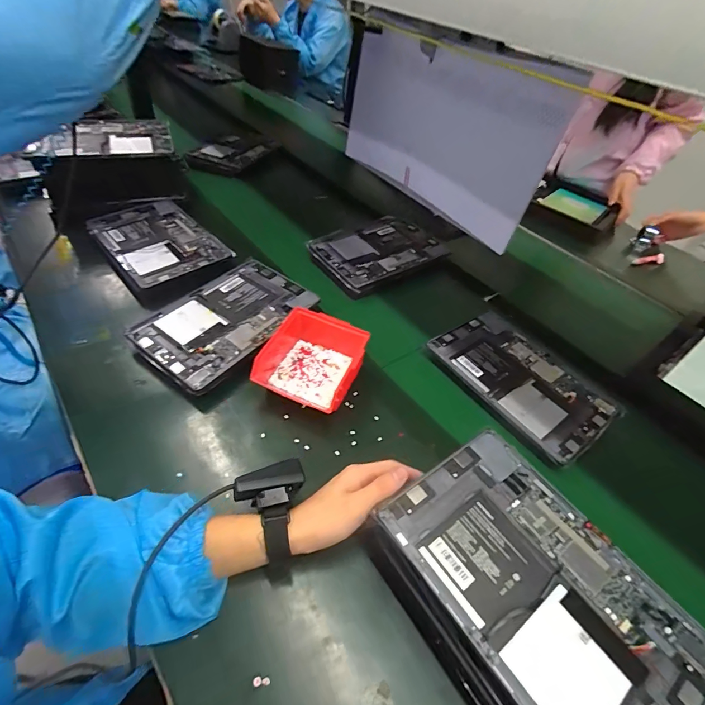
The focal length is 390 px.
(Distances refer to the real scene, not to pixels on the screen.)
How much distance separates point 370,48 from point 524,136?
39.2 cm

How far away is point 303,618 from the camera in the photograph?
0.38m

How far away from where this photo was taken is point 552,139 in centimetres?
60.1

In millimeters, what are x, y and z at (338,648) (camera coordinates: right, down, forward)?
(-13, 275, 364)

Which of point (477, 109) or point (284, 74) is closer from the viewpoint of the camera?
point (477, 109)

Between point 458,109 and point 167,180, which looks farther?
point 167,180

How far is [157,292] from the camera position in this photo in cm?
64.9

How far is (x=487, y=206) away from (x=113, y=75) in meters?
0.59

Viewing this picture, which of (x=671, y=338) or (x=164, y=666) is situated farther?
(x=671, y=338)

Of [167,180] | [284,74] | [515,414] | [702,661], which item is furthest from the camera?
[284,74]

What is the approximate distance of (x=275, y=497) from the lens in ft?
1.24

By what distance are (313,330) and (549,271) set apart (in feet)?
2.12

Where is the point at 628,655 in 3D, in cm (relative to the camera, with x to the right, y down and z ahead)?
(21.9, 24.0, 31.1)

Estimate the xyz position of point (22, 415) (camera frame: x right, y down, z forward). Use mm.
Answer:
(-529, 102, 629)

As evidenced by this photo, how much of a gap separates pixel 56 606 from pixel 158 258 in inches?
21.41

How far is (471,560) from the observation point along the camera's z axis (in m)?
0.35

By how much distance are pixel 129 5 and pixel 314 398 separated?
513mm

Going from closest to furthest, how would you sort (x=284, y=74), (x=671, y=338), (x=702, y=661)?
(x=702, y=661) → (x=671, y=338) → (x=284, y=74)

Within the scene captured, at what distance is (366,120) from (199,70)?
1477mm

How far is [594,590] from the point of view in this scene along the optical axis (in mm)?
342

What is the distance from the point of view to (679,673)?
12.13 inches

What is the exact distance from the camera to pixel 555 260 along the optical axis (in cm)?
92.4

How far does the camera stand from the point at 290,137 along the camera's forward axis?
146.7cm
